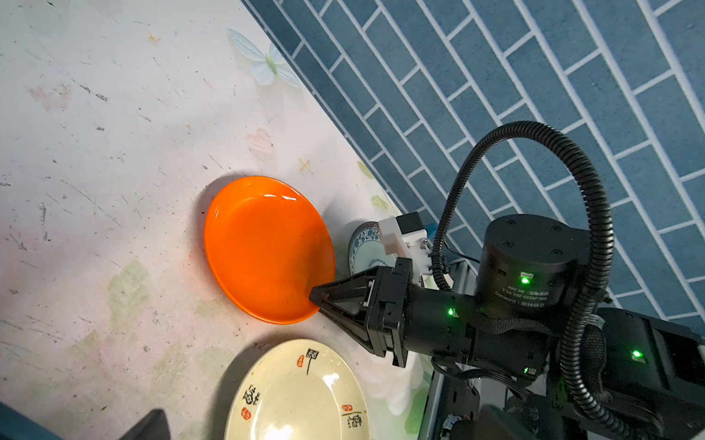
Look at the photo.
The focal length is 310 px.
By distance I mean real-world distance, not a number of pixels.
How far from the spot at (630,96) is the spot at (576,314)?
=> about 366 millimetres
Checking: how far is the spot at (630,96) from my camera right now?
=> about 424 millimetres
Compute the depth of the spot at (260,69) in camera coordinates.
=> about 437 millimetres
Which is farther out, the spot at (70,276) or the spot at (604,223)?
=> the spot at (70,276)
